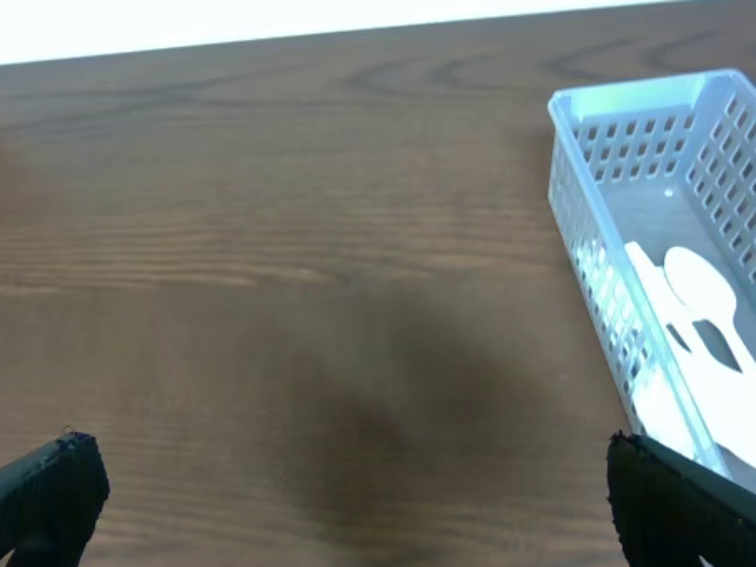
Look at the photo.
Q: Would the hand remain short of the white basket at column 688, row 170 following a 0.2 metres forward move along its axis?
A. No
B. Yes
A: B
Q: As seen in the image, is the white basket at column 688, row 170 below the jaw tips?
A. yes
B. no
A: B
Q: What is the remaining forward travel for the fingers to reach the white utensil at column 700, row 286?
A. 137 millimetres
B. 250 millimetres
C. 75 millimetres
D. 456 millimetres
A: B
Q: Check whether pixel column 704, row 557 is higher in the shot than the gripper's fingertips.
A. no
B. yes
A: A
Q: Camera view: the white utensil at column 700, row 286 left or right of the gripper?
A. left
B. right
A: B
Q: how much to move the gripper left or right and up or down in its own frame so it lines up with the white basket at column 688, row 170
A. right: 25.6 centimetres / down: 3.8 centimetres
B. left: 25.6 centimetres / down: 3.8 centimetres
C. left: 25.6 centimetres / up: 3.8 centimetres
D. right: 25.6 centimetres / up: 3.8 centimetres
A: A
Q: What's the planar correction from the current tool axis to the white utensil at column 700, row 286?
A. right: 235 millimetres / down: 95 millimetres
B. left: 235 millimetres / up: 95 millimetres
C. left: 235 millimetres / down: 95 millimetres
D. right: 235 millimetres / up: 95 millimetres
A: A
